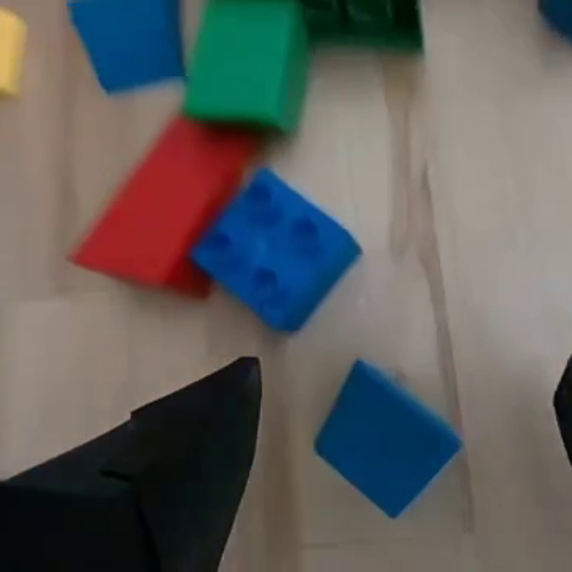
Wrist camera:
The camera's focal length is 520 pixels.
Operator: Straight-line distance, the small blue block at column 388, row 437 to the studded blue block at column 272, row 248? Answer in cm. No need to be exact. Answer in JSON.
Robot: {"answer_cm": 6}
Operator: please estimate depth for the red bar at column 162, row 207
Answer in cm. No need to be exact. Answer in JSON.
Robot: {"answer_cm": 15}
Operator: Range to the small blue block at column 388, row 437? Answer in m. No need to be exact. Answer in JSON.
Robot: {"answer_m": 0.13}
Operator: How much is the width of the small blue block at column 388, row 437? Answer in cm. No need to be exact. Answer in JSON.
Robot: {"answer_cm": 3}
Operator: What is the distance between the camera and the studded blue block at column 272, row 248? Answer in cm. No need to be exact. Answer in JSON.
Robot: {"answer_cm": 14}
